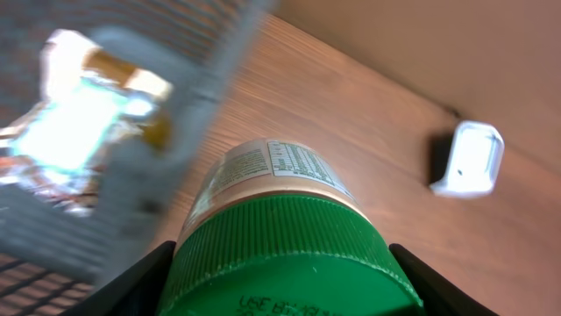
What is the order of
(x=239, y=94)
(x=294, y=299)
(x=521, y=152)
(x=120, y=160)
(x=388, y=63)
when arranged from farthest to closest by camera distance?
(x=521, y=152) > (x=388, y=63) > (x=239, y=94) > (x=120, y=160) > (x=294, y=299)

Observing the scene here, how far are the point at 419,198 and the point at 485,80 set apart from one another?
24.1 cm

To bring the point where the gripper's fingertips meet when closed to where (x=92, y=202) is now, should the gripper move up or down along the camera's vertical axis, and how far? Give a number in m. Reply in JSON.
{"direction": "down", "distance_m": 0.028}

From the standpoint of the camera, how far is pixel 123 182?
419 millimetres

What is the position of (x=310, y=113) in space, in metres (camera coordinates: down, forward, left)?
(-0.085, 0.538, -0.055)

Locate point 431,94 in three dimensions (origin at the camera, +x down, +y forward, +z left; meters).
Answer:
(-0.134, 0.589, -0.313)

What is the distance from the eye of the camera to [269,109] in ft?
1.714

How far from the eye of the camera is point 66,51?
0.390 meters

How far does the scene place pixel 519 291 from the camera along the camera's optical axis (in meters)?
0.557

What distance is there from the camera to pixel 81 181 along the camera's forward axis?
0.378 metres

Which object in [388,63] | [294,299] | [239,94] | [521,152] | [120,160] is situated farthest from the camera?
[521,152]

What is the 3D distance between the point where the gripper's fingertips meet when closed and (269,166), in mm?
31

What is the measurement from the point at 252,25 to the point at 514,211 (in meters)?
0.666

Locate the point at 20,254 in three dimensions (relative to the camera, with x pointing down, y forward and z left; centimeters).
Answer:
(12.6, 37.2, 34.4)

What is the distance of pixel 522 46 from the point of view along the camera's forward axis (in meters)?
0.418

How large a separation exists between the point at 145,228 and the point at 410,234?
1.503 ft

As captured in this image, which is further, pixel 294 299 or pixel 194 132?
pixel 194 132

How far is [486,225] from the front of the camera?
0.570 meters

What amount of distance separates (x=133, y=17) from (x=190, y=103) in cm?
15.0

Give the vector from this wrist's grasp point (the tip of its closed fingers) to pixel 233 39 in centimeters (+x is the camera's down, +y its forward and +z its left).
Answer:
(-12.7, 12.9, 3.7)

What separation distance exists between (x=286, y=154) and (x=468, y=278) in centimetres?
60.5

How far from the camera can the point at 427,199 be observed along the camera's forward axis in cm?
55.4

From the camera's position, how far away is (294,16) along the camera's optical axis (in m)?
0.562

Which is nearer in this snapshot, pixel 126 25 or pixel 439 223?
pixel 126 25

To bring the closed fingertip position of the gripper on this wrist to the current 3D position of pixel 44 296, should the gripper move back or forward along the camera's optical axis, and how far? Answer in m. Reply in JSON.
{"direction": "forward", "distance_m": 0.220}

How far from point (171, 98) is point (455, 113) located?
57.2 centimetres

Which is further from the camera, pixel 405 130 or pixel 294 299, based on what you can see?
pixel 405 130
